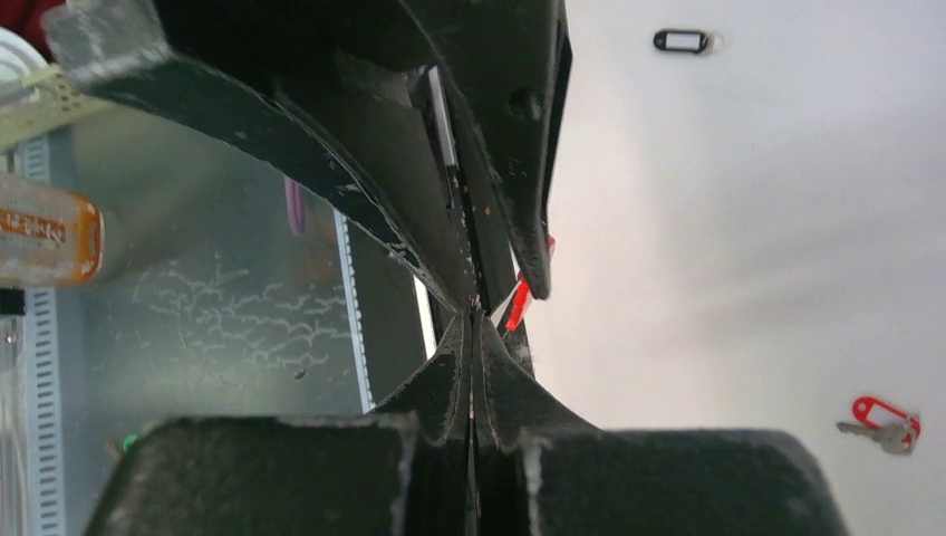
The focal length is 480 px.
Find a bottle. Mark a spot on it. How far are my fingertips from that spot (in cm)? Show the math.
Where the fingertips would meet: pixel (471, 322), depth ≈ 14.9 cm
Bottle: pixel (50, 220), depth ≈ 45.9 cm
Forward = object depth − fingertip depth = 45.9 − 14.9 = 31.0 cm
Right of the fingertips ≈ -40.9 cm
Down from the fingertips ≈ -6.3 cm
Distance = √(forward² + right² + down²) = √(31.0² + (-40.9)² + (-6.3)²) = 51.7 cm
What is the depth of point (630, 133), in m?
0.447
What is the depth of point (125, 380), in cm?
49.5
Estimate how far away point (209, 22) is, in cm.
7.3
